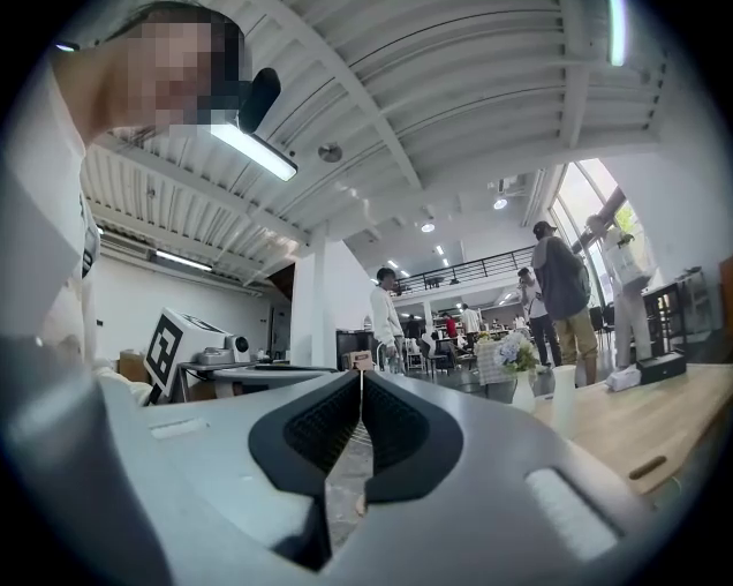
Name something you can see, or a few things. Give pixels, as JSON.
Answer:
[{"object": "tall white vase", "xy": [565, 400]}, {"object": "desk", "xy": [667, 425]}]

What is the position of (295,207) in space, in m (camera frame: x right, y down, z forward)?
(-0.983, -1.186, 2.160)

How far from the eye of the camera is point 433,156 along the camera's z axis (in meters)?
1.495

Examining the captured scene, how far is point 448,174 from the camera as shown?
159.6 cm

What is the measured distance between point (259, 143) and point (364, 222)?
4.929ft

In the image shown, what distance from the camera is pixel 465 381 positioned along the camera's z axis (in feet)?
8.600

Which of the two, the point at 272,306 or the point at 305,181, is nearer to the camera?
the point at 305,181

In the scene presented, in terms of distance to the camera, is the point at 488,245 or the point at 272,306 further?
the point at 488,245

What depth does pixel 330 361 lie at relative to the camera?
2128 millimetres

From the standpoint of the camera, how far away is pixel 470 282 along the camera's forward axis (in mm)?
6153

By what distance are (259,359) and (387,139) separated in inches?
138.73

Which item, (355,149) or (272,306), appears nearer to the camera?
(355,149)

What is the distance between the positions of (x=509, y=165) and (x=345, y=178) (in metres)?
1.828

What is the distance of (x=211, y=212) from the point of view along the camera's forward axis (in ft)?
6.357

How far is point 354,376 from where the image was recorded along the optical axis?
0.103 metres

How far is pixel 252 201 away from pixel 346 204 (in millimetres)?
1284

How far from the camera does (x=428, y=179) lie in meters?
1.720

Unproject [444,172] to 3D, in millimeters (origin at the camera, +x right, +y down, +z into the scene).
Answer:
(876, -1349, 1618)
